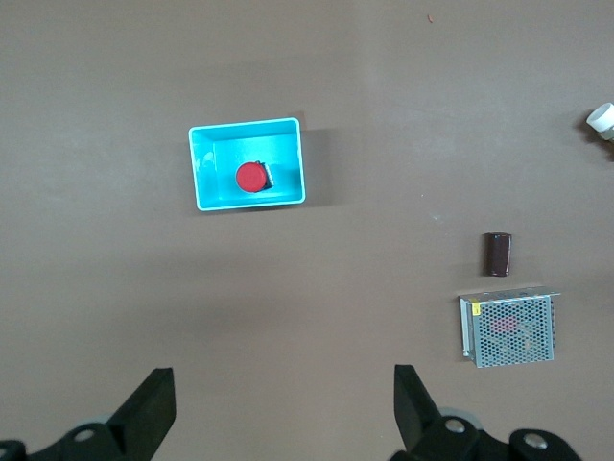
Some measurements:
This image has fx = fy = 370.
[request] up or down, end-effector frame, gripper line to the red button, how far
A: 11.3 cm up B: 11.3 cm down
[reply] A: 11.3 cm up
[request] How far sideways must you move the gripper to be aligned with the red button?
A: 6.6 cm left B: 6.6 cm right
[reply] A: 6.6 cm left
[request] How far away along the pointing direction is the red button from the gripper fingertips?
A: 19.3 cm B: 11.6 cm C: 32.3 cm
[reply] C: 32.3 cm
